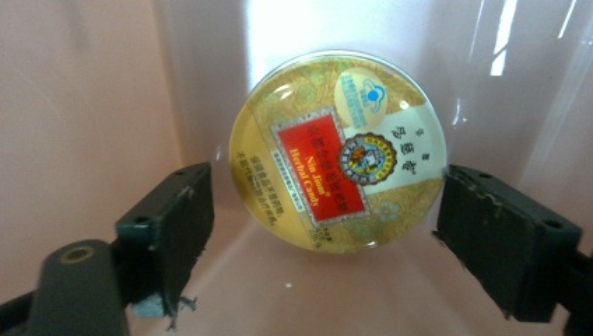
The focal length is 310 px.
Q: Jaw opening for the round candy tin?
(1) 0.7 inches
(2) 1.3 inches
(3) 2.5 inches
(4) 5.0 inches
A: 3
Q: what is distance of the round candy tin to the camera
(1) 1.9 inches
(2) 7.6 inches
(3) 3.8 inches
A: 3
